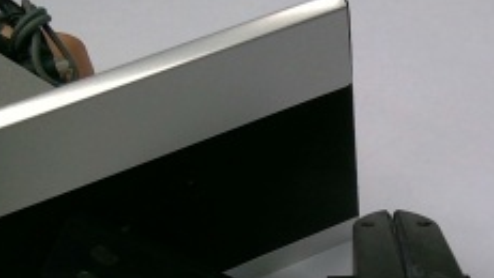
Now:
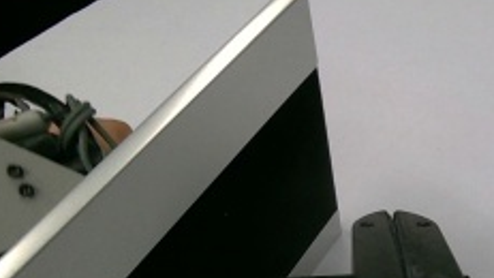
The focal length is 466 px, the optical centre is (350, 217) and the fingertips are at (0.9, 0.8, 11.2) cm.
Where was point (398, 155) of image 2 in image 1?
[385, 162]
